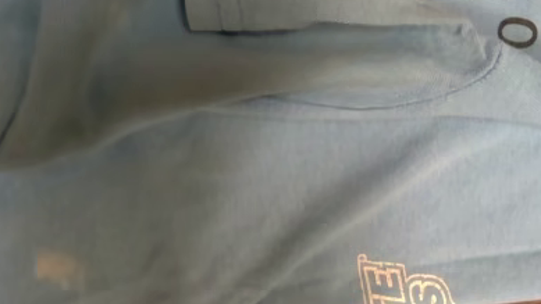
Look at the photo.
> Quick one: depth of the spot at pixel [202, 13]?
In this image, the depth of the spot at pixel [202, 13] is roughly 14.7 cm.
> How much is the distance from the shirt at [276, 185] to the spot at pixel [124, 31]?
The shirt at [276, 185] and the spot at pixel [124, 31] sit about 7.0 cm from each other.
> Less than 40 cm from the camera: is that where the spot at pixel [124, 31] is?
yep
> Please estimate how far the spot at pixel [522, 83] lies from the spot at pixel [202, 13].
Measured in 3D, the distance from the spot at pixel [522, 83] to the spot at pixel [202, 13] is 11.1 cm.
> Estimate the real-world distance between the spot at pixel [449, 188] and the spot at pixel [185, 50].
A straight line from the spot at pixel [449, 188] to the spot at pixel [185, 50] would be 10.7 cm long.
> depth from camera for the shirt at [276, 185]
The depth of the shirt at [276, 185] is 16.3 cm.
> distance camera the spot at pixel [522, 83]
The estimated depth of the spot at pixel [522, 83] from the camera is 15.3 cm.
